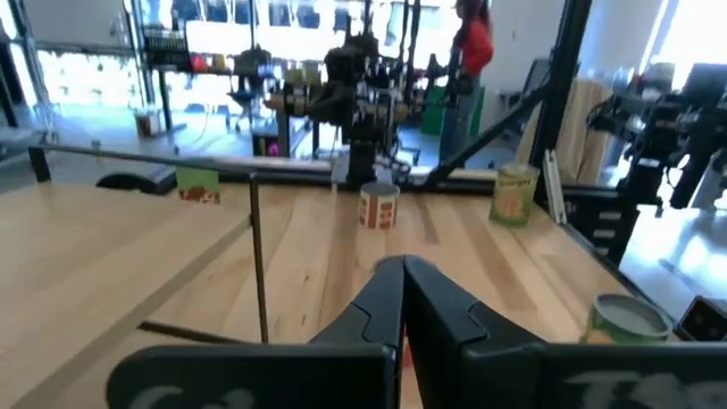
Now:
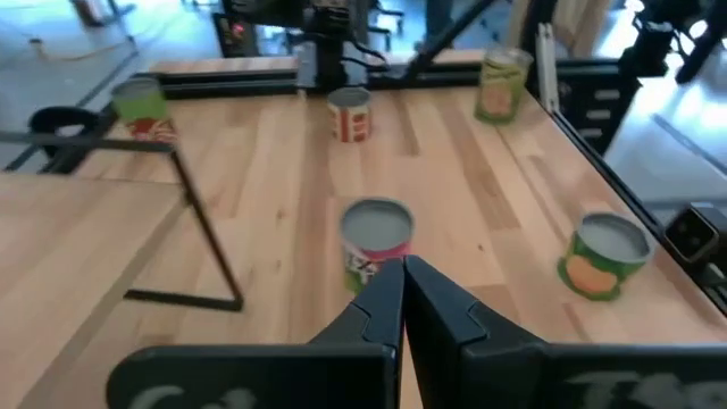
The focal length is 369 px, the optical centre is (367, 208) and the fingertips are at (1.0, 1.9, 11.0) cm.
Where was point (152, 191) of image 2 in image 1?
[224, 210]
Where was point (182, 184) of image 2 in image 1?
[249, 208]
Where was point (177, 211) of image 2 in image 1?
[239, 231]
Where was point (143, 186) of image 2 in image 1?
[216, 207]
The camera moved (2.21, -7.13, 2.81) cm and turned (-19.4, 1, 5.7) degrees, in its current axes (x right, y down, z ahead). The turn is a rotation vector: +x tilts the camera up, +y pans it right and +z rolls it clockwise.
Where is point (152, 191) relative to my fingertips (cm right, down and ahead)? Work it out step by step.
In image 1: (224, 210)
Lens distortion: small
Corrected for the turn = (224, 210) rotated by (19.4, -1, -5.7) degrees = (203, 96)
Disparity in y = 96 − 191 = -95 px
Pixels from centre = 96 − 208 = -112 px
Depth = (focal length × move down − pixels from centre × move ahead) / disparity = (369 × (-7.13) − (-112) × 2.81) / (-95) = (-2630.97 − (-314.72)) / (-95) = -2316.25 / (-95) = 24.4 cm
Right of the camera = (x − centre x) × depth / focal length = (152 − 367) × 24.4 / 369 = -14.2 cm
Down from the camera = (y − centre y) × depth / focal length = (191 − 208) × 24.4 / 369 = -1.1 cm
From the fingertips = (right, down, depth) − fingertips = (-14.2, -1.1, 24.4) − (1.0, 1.9, 11.0) = (-15.2, -3.0, 13.4) cm
If I closed now, would that point be between the fingertips? no
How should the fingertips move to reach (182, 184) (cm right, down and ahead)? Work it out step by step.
In image 1: (249, 208)
Lens distortion: small
Corrected for the turn = (249, 208) rotated by (19.4, -1, -5.7) degrees = (229, 91)
Disparity in y = 91 − 184 = -93 px
Pixels from centre = 91 − 208 = -117 px
Depth = (focal length × move down − pixels from centre × move ahead) / disparity = (369 × (-7.13) − (-117) × 2.81) / (-93) = (-2630.97 − (-328.77)) / (-93) = -2302.2 / (-93) = 24.8 cm
Right of the camera = (x − centre x) × depth / focal length = (182 − 367) × 24.8 / 369 = -12.4 cm
Down from the camera = (y − centre y) × depth / focal length = (184 − 208) × 24.8 / 369 = -1.6 cm
From the fingertips = (right, down, depth) − fingertips = (-12.4, -1.6, 24.8) − (1.0, 1.9, 11.0) = (-13.4, -3.5, 13.8) cm
If I closed now, would that point be between the fingertips? no
